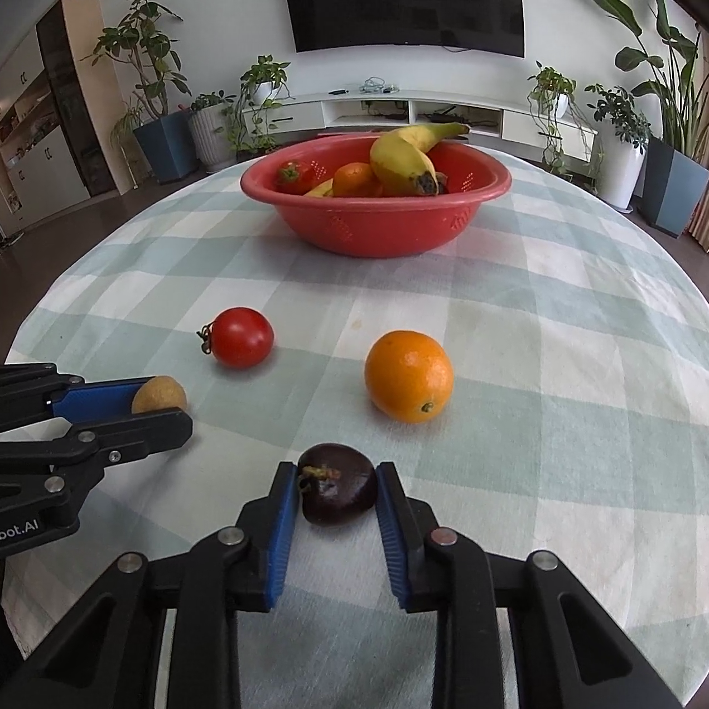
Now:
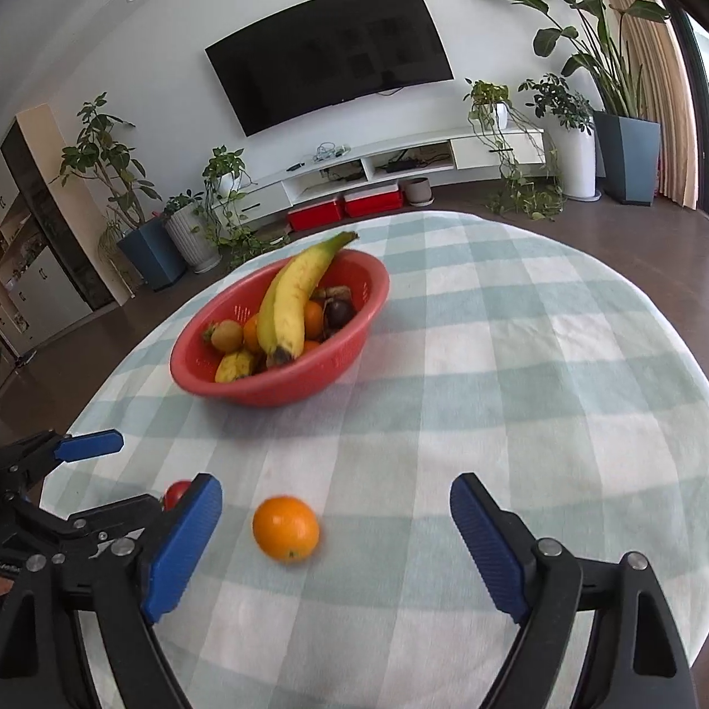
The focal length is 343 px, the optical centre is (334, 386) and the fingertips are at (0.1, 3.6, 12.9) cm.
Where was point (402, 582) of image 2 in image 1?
[539, 464]
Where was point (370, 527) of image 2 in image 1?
[496, 397]
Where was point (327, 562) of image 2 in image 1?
[451, 430]
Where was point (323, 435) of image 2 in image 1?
[430, 294]
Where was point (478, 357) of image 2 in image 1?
[574, 273]
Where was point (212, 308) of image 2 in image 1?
[291, 154]
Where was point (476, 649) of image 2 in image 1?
[615, 548]
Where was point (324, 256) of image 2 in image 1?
[431, 137]
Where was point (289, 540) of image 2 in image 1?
[426, 388]
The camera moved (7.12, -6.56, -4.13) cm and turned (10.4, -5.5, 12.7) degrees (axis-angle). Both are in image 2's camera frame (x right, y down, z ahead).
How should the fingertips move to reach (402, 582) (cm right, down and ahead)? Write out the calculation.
Match in image 1: (539, 464)
Lens distortion: too large to triangulate
Depth ~ 14.9 cm
Right of the camera ~ 3.4 cm
Down from the camera ~ 9.8 cm
Offset = (right, down, depth) - fingertips = (3.4, 9.8, 14.9) - (0.1, 3.6, 12.9) = (3.3, 6.2, 2.0) cm
Between the fingers? no
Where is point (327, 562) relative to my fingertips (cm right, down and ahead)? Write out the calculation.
Match in image 1: (451, 430)
Lens distortion: significant, but it mostly cancels in the depth
Without the rotation = (451, 430) rotated by (-10.4, 5.5, -12.7) degrees = (508, 465)
Shift in x = 508 - 327 = 181 px
Pixels from centre = 508 - 334 = 174 px
Depth = (focal length * move right - pixels from centre * move ahead) / shift = (343 * 7.12 - 174 * (-4.13)) / 181 = (2442.16 - (-718.62)) / 181 = 3160.78 / 181 = 17.5 cm
Right of the camera ~ -0.4 cm
Down from the camera ~ 9.9 cm
Offset = (right, down, depth) - fingertips = (-0.4, 9.9, 17.5) - (0.1, 3.6, 12.9) = (-0.5, 6.3, 4.6) cm
Between the fingers? no
